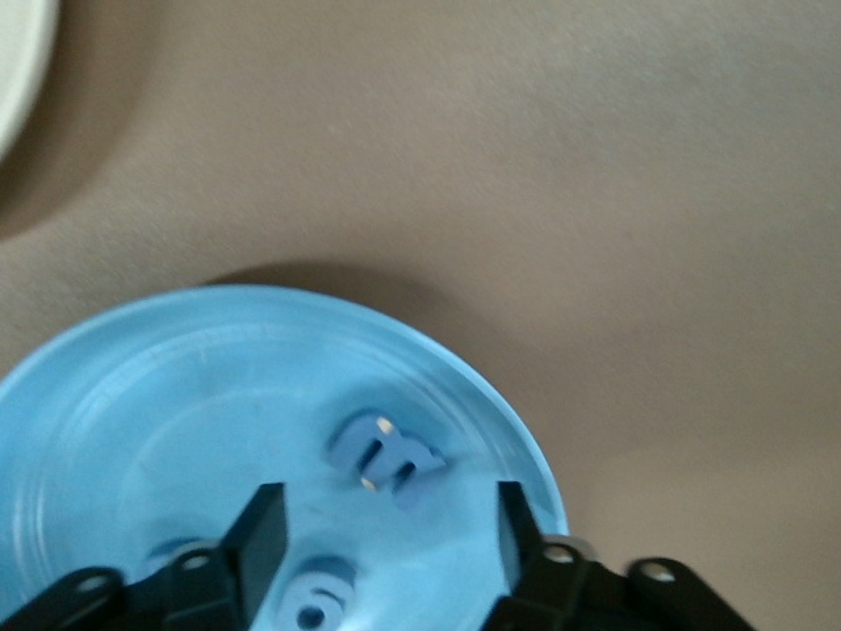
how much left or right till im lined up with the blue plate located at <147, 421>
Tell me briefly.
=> Around 83 mm to the left.
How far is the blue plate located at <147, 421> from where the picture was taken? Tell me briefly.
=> About 172 mm.
